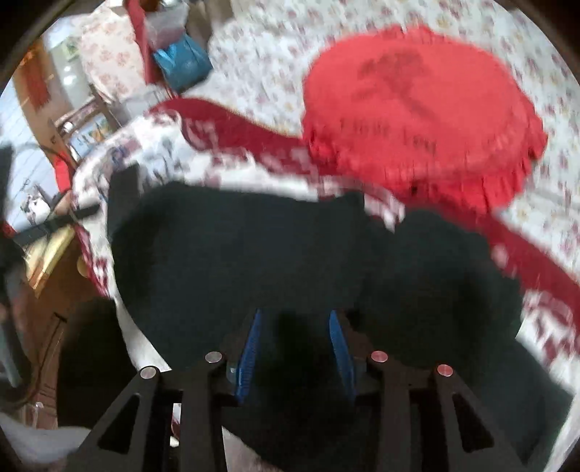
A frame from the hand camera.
> How far into the scene is pixel (316, 268), counting from the camera (centimetres)? Return JSON.
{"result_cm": 16.1}
> The pants at pixel (236, 254) or pixel (273, 395): which one is nearer the camera? Return JSON.
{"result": "pixel (273, 395)"}
> Can you see whether pixel (341, 350) or pixel (238, 264) is farther from the camera? Return JSON.
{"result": "pixel (238, 264)"}
> Which sits further from the lens, pixel (369, 129) or pixel (278, 273)? Return JSON.
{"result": "pixel (369, 129)"}
